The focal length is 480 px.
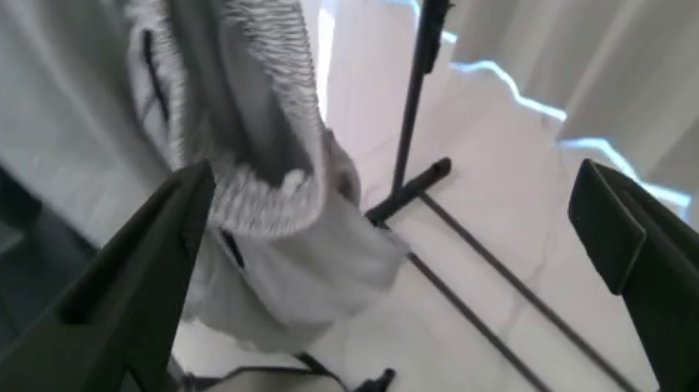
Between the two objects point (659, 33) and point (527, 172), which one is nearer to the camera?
point (659, 33)

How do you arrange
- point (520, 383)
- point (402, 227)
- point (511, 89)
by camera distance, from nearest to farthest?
1. point (520, 383)
2. point (402, 227)
3. point (511, 89)

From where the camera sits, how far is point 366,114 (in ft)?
4.569

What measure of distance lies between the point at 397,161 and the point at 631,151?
0.690m

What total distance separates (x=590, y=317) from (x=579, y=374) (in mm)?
139

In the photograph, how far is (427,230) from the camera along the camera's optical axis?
3.910 ft

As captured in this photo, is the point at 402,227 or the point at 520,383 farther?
the point at 402,227

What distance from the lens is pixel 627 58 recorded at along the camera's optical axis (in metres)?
1.141

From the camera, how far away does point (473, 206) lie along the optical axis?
4.065 feet

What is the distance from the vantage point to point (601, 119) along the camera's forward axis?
1290mm

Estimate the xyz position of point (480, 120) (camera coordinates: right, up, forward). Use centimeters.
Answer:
(38.1, 22.2, 139.8)

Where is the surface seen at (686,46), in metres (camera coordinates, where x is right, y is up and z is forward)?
(0.741, 0.330, 1.032)

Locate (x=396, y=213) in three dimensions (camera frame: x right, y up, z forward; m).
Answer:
(0.116, -0.044, 1.215)

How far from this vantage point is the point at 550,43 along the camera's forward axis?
1299 millimetres

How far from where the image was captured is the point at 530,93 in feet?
4.709

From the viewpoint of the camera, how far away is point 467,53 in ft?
4.855

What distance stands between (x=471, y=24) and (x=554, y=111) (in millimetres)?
358

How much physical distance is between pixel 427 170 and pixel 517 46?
491 millimetres

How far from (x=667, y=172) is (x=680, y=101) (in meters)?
0.207

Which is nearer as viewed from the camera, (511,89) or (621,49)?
(621,49)

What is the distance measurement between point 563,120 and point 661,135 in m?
0.267

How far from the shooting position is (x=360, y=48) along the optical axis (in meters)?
1.541

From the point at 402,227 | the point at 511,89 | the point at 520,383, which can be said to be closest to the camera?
the point at 520,383
